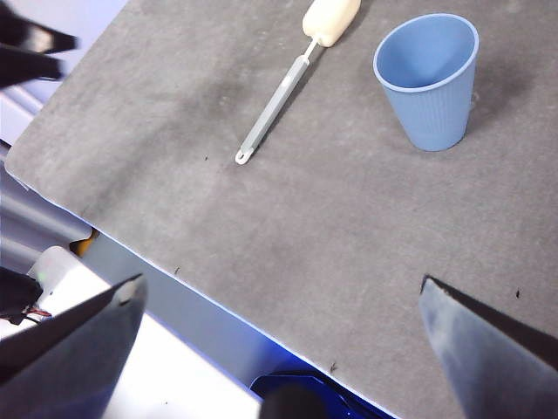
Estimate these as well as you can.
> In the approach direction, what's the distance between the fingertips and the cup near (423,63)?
Roughly 25.8 centimeters.
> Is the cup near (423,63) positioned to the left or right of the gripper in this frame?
Right.
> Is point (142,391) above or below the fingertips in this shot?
Below.
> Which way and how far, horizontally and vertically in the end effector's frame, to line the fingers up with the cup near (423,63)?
Right: 12.2 centimeters and up: 6.6 centimeters.
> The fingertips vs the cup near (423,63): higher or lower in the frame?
Lower.
